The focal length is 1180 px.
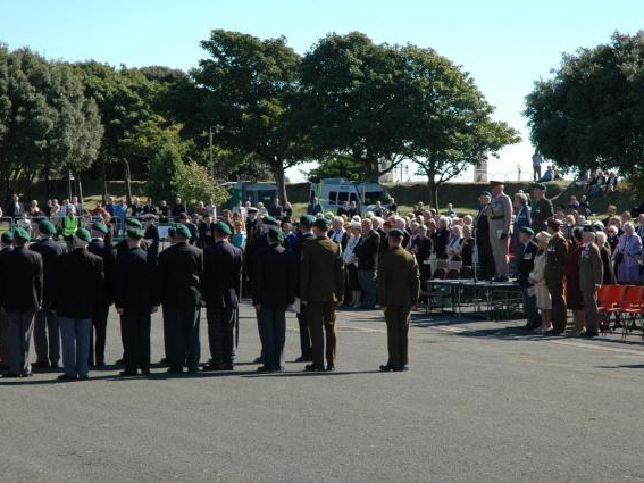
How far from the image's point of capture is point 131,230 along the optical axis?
51.1 feet

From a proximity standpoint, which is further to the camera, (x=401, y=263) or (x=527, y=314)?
(x=527, y=314)

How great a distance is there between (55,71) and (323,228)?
61695 mm

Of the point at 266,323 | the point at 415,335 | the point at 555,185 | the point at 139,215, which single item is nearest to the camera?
the point at 266,323

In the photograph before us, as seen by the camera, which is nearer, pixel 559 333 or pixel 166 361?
pixel 166 361

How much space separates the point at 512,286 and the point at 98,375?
33.4 ft

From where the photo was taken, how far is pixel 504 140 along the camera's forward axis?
7551 centimetres

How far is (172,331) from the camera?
51.6 feet

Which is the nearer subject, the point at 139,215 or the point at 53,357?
the point at 53,357

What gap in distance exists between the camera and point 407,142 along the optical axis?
73.3 m

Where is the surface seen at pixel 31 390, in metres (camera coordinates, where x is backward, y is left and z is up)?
(-14.08, 3.49, -1.78)

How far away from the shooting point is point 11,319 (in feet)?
50.0

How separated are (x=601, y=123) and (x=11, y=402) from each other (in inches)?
1660

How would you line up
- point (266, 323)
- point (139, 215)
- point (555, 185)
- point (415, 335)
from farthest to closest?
1. point (555, 185)
2. point (139, 215)
3. point (415, 335)
4. point (266, 323)

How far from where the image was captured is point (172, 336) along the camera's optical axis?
620 inches

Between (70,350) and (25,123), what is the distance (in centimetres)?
5770

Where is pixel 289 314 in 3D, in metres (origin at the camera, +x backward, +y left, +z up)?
(-25.67, 0.72, -1.59)

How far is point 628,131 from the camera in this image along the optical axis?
170ft

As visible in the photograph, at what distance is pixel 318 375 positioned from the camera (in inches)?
607

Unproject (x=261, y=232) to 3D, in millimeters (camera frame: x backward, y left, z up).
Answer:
(-16875, 865, 130)

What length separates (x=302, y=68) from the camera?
75.9 meters

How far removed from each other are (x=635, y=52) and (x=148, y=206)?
23995 mm

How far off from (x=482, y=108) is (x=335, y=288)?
60872 millimetres
